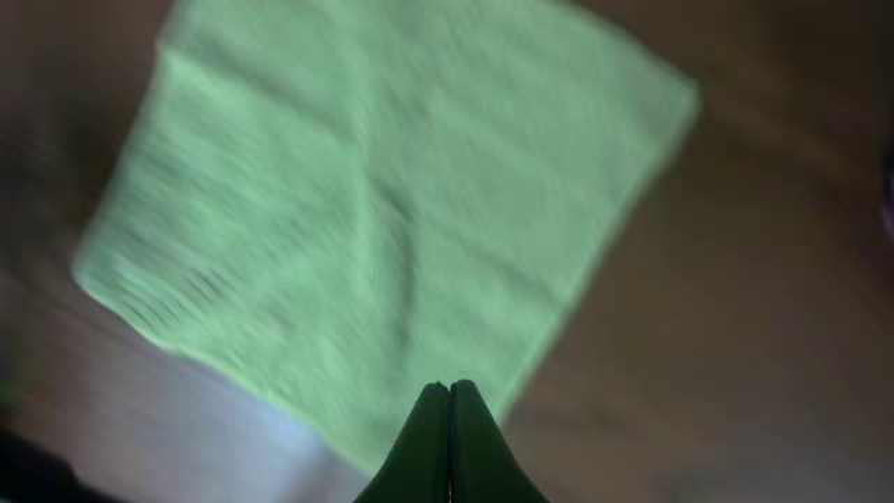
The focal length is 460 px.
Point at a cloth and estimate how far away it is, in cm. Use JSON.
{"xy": [396, 154], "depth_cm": 27.6}
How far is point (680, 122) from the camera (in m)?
0.260
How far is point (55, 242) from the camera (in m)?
0.303
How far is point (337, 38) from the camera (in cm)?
27.0
